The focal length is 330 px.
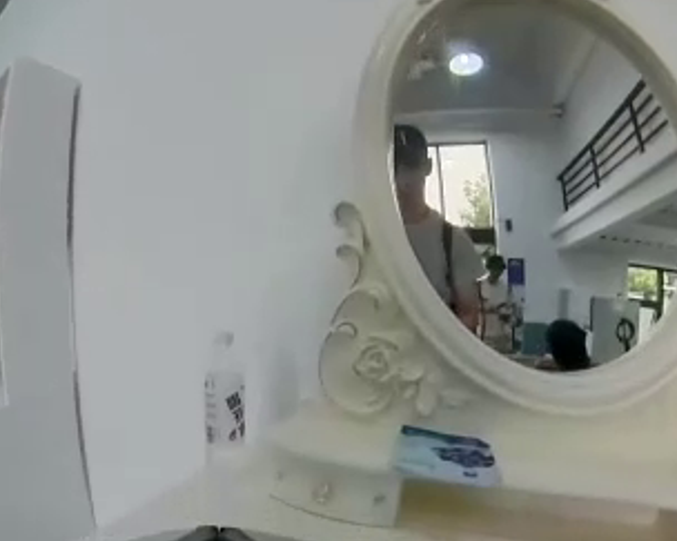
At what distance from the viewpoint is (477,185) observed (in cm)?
51.0

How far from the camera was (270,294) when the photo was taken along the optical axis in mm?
556

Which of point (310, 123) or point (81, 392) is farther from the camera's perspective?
point (81, 392)

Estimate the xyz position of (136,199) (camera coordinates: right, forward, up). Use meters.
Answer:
(-0.486, 0.761, 0.205)

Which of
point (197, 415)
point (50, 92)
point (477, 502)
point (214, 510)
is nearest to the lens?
point (214, 510)

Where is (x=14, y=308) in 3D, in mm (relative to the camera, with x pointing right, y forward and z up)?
(-903, 671, -51)

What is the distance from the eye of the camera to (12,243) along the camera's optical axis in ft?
2.276

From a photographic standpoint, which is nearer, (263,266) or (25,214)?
(263,266)

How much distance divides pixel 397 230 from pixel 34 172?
3.509 feet

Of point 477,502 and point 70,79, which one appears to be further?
point 70,79

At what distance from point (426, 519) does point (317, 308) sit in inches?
12.95

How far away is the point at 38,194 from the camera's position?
0.799m

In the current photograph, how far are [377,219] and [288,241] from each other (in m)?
0.146

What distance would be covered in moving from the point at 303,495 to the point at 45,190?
3.741 ft

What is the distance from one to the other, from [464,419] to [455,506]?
11.7 centimetres

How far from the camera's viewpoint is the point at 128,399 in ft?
2.387

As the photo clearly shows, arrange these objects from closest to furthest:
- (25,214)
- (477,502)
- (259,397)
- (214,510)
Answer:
(214,510) < (477,502) < (259,397) < (25,214)

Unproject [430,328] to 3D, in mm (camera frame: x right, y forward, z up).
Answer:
(122, 454, -72)

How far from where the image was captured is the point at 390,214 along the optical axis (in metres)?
0.490

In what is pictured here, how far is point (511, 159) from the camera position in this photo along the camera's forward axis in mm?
506

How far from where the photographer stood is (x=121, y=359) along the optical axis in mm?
745

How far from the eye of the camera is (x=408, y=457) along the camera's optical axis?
1.133ft

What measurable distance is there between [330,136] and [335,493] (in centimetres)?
49.8
